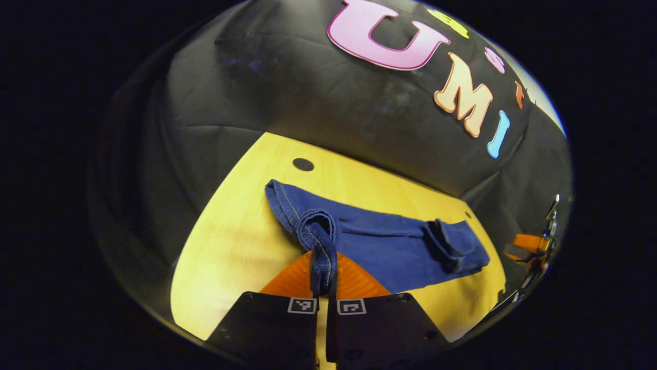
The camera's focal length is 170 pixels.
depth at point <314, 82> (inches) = 13.2
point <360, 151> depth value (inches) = 19.4
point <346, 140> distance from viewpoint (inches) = 18.3
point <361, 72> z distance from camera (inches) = 12.2
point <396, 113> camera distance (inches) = 15.4
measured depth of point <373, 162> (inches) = 20.6
